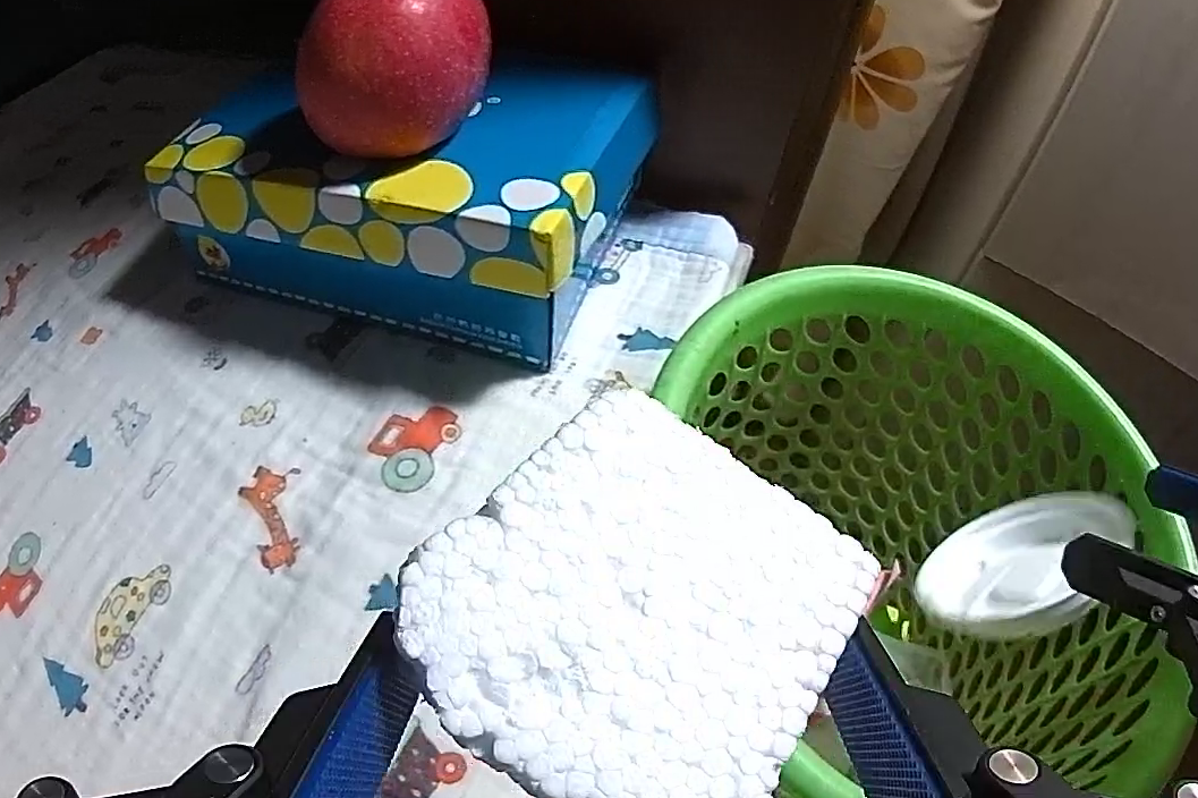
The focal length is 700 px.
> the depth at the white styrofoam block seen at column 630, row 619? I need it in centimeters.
9.9 centimeters
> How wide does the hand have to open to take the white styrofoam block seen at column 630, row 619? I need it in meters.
0.058 meters
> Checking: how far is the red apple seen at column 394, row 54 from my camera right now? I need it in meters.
0.221 meters
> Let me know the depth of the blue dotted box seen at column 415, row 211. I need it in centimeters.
25.0 centimeters
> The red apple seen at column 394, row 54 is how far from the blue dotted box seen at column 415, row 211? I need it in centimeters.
6.3 centimeters
